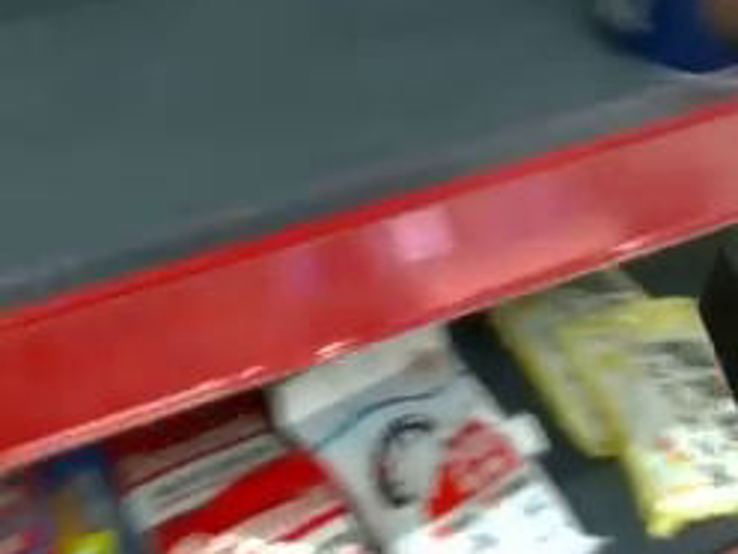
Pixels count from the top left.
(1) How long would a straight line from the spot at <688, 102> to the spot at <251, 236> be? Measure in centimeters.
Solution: 14.8 cm
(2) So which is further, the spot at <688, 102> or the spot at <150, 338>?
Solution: the spot at <688, 102>
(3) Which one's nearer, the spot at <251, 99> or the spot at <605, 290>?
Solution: the spot at <251, 99>
